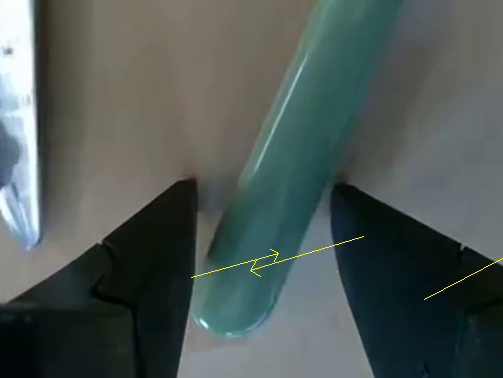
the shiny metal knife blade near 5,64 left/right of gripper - Left.
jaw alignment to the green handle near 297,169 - Right by 0.6cm / up by 1.3cm.
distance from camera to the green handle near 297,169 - 10.1cm.
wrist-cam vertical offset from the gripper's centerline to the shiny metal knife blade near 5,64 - Up by 3.4cm.
